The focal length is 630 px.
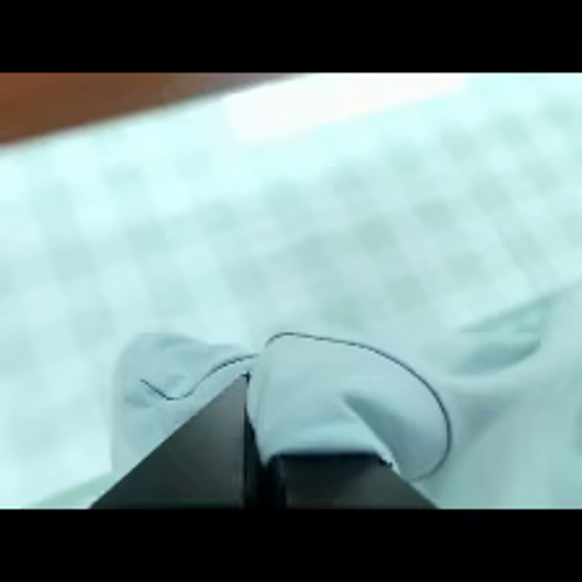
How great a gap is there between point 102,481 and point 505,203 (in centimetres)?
53.5

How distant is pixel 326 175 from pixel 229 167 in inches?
4.32

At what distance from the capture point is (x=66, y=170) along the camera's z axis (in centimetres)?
66.4

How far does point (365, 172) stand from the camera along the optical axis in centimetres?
72.1

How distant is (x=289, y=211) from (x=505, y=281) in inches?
9.83

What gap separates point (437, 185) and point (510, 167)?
0.10 meters

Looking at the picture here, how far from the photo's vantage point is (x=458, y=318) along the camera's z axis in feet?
2.17

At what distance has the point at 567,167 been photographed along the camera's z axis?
30.07 inches

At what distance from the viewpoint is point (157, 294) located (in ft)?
2.04

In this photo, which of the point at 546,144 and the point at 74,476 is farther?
the point at 546,144

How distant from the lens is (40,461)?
54.2 cm

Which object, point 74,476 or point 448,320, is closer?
point 74,476

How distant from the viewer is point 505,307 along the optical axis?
674 millimetres

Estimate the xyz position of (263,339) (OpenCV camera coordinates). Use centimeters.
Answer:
(-0.7, 3.8, 61.9)

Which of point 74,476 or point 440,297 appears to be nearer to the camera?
point 74,476

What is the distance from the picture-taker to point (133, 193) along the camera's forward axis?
26.20 inches

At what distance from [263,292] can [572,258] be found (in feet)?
1.19

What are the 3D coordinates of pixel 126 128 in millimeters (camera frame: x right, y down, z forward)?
(-162, -192, 695)

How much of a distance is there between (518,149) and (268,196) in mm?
322

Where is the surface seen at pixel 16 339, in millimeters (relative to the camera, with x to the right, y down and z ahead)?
(-237, 35, 583)

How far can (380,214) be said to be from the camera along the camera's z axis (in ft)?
2.30
